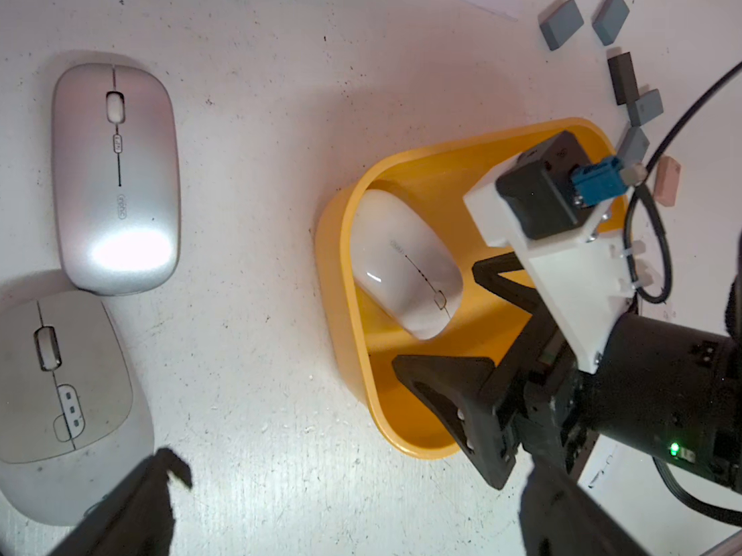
Need to align with the grey mouse near (113, 113): what's my horizontal and vertical correction?
11.6 cm to the left / 3.6 cm up

Am I to the right of the white mouse near (404, 266), meaning I should slide left? Yes or no?
No

Give the depth of the grey mouse near (113, 113) relative to the camera.
About 22.3 cm

